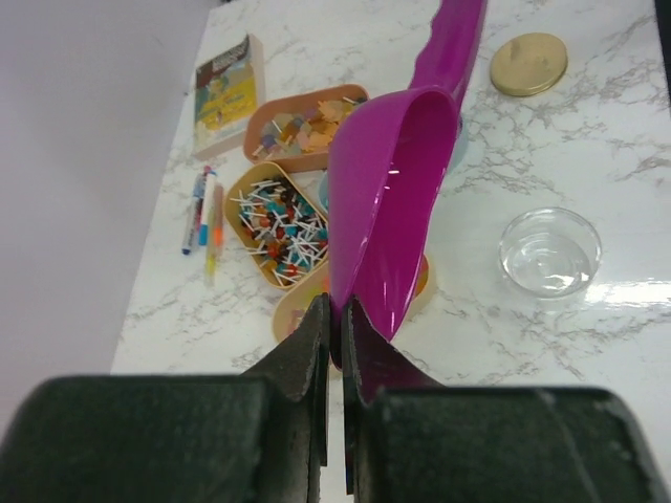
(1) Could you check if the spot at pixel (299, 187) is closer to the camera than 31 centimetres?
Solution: No.
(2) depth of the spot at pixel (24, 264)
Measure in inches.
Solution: Approx. 19.9 inches.
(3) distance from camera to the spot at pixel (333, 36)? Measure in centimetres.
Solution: Approx. 64.5 centimetres.
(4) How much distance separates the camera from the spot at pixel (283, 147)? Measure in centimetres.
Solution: Approx. 58.6 centimetres.
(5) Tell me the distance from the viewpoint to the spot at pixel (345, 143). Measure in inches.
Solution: Approx. 6.1 inches.
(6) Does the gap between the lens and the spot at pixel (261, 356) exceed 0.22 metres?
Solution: Yes.
